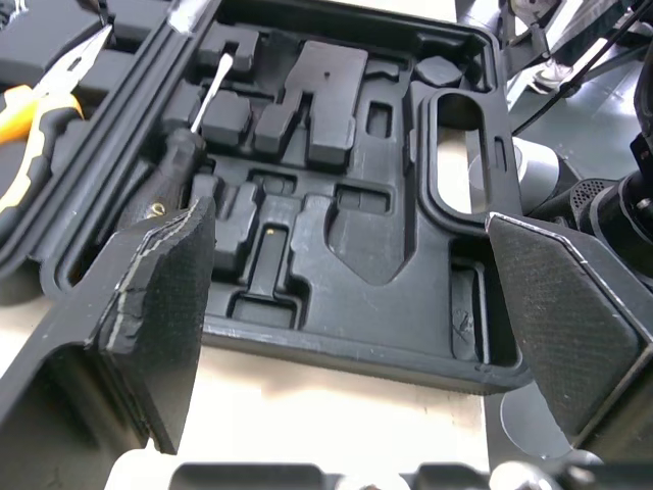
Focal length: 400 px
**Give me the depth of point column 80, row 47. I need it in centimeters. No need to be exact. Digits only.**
22

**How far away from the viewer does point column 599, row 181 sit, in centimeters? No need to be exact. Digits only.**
33

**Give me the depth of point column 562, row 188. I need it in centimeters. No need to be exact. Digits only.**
36

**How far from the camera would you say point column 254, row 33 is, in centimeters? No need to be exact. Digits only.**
24

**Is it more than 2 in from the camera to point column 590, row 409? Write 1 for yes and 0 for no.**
1

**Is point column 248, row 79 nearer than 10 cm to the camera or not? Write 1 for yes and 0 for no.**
0

